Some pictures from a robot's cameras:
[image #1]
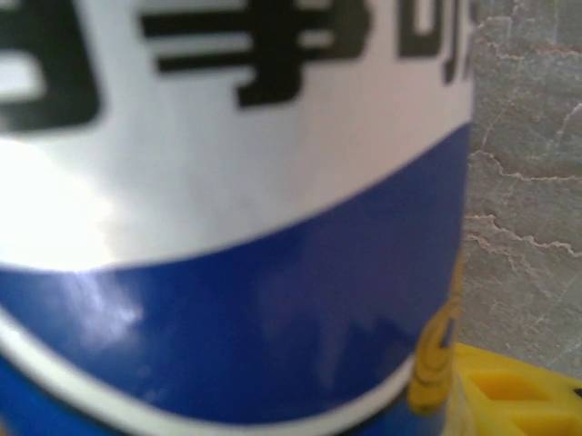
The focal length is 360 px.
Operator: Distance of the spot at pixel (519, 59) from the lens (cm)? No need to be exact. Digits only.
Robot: 7
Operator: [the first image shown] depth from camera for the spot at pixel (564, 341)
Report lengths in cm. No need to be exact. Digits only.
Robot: 9
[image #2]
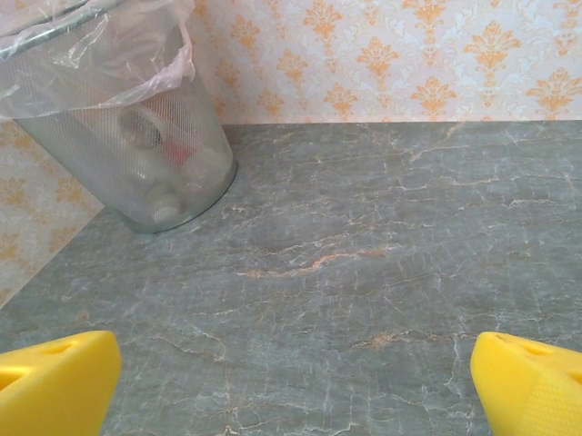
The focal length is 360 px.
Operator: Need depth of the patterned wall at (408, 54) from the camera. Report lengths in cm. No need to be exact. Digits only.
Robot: 47
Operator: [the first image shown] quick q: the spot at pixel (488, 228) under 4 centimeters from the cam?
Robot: nope
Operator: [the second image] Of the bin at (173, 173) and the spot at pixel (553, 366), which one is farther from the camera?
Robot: bin at (173, 173)
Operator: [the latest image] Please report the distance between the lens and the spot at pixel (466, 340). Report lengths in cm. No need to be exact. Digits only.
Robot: 29
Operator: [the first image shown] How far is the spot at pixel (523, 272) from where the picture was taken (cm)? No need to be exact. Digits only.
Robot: 9
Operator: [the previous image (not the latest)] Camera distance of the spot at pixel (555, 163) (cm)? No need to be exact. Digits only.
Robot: 8
